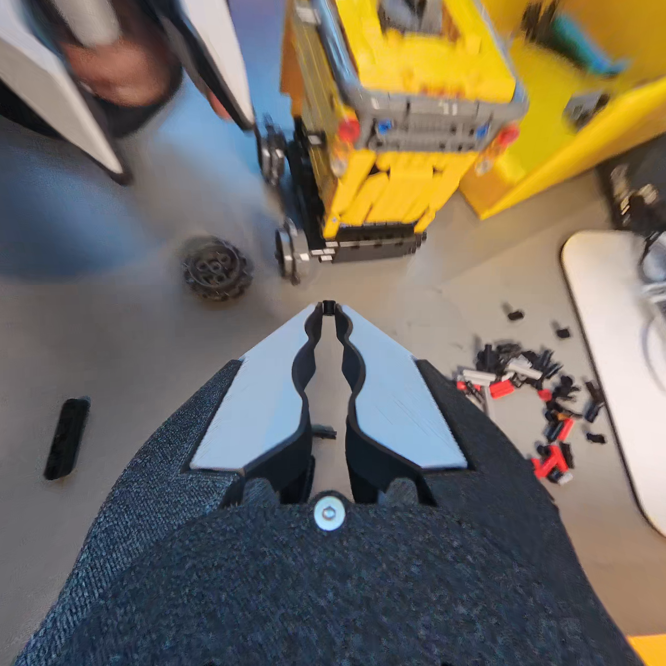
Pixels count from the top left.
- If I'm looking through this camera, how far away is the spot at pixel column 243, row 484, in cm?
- About 6.1cm from the camera.
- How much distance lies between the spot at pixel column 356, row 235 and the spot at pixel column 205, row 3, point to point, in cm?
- 11.4cm or so.
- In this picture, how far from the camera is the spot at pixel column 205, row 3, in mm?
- Depth: 86mm.
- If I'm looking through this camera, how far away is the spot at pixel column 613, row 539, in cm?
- Approximately 17.7cm.
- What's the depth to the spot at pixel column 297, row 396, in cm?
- About 8.1cm from the camera.
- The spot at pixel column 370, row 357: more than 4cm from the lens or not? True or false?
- true
